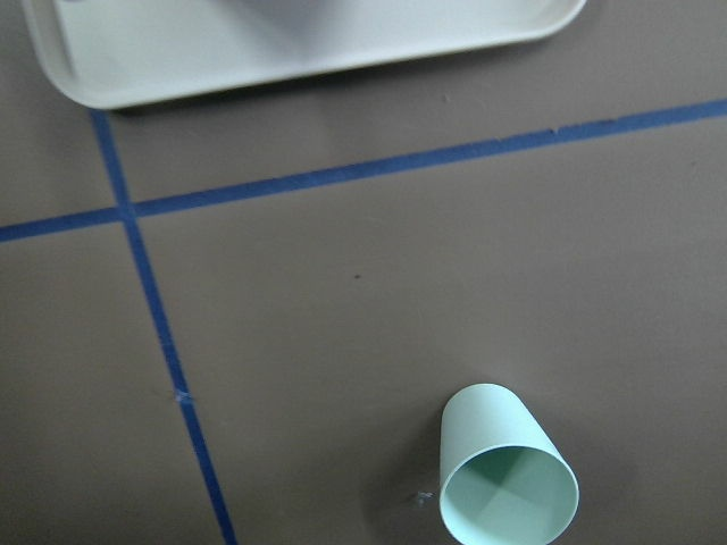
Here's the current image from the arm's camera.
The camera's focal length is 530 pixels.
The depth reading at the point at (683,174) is 32cm.
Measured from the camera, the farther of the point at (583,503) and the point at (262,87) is the point at (583,503).
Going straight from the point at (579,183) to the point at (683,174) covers 6cm.
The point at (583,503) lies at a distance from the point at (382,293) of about 22cm.
